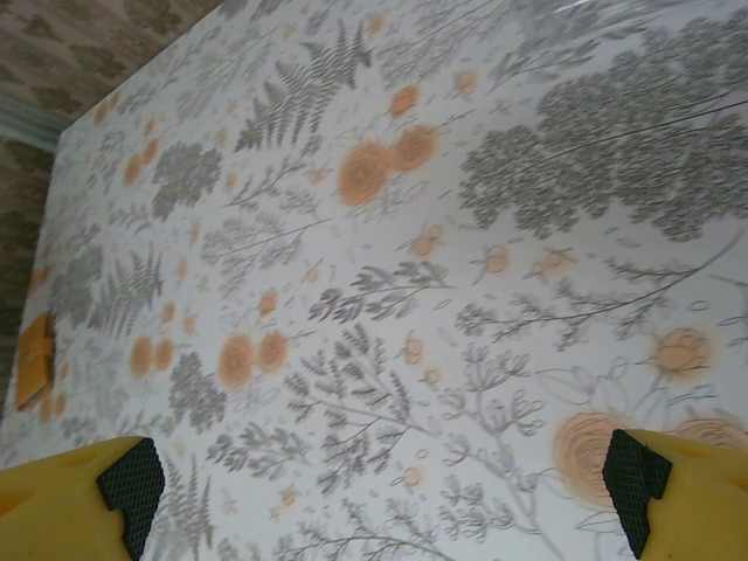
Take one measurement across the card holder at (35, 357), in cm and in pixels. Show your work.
Actual size: about 11.3 cm
Edge pixels: (33, 403), (37, 316)
Apparent size = sqrt((37 - 33)^2 + (403 - 316)^2) = 87 px
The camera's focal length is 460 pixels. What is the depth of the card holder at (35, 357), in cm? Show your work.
Depth = focal length * actual size / apparent size = 460 * 11.3 / 87 = 59.7 cm
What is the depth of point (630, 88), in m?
0.22
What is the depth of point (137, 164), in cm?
53.6
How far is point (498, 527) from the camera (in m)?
0.21
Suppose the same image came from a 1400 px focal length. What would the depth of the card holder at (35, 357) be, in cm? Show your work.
Depth = focal length * actual size / apparent size = 1400 * 11.3 / 87 = 181.8 cm
